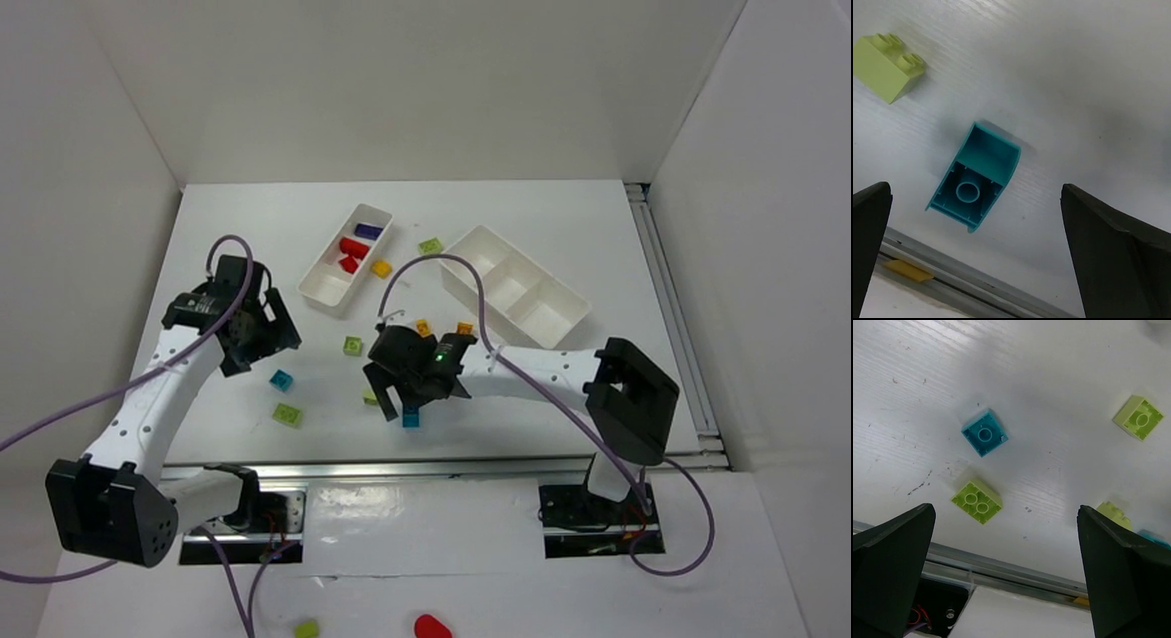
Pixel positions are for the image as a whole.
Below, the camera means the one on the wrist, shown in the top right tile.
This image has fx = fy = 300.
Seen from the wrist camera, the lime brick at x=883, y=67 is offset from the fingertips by 5 cm left.
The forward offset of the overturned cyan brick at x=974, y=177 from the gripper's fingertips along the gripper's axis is 2 cm.
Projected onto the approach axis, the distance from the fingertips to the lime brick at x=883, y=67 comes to 5 cm.
